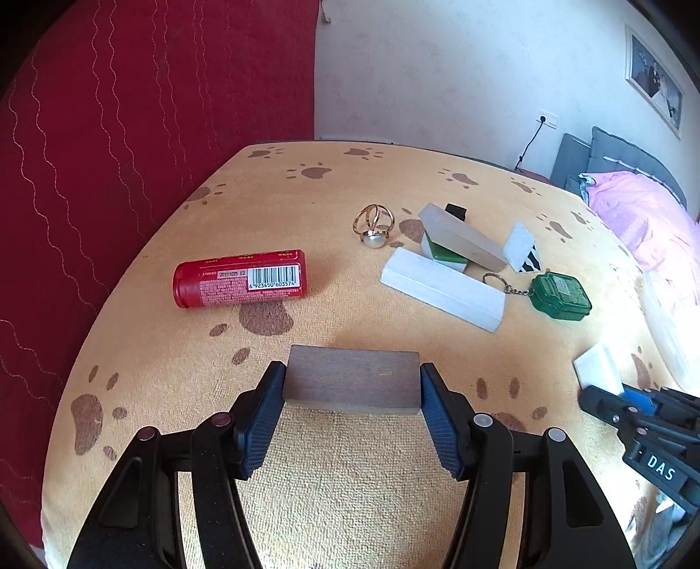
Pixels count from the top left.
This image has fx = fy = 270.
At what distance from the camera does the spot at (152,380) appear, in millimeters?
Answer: about 127 mm
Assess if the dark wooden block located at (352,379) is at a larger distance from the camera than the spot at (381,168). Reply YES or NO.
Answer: NO
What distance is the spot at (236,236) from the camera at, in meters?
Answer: about 0.227 m
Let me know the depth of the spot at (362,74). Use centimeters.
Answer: about 106.9 cm
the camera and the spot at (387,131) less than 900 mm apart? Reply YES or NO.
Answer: NO
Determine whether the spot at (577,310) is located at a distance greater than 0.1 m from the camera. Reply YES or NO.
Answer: YES
